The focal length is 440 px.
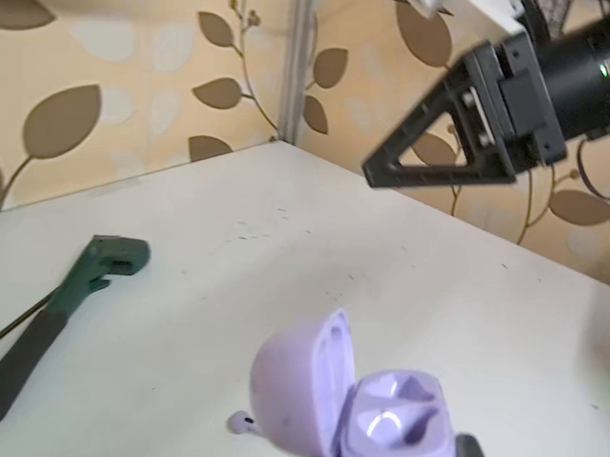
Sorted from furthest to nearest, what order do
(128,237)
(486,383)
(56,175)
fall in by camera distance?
(56,175)
(128,237)
(486,383)

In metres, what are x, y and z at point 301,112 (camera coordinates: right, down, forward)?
(0.001, -0.238, 0.968)

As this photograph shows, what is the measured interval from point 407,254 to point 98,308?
0.371 m

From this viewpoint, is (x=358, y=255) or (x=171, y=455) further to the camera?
(x=358, y=255)

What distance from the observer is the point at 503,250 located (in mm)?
658

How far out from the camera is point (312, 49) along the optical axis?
0.908 metres

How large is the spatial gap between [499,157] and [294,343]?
0.528 ft

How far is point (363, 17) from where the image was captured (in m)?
0.813

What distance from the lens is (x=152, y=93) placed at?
723 millimetres

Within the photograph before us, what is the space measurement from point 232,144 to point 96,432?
603 millimetres

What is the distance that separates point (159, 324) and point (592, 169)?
65.3 centimetres

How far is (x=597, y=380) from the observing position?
0.436 metres

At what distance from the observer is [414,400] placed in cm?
8.1

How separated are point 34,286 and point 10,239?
0.308 ft

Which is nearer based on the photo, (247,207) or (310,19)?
(247,207)

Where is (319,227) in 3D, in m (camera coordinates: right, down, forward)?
(0.027, -0.002, 0.655)

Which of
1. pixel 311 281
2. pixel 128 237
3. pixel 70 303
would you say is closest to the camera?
pixel 70 303

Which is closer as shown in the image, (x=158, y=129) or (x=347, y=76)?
(x=158, y=129)

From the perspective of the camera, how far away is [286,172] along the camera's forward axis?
808 mm

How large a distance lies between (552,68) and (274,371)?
0.205 m

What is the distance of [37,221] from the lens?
59.3cm

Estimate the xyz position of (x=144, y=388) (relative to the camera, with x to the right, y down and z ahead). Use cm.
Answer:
(-12.5, 12.2, 39.9)

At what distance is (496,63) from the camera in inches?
7.53
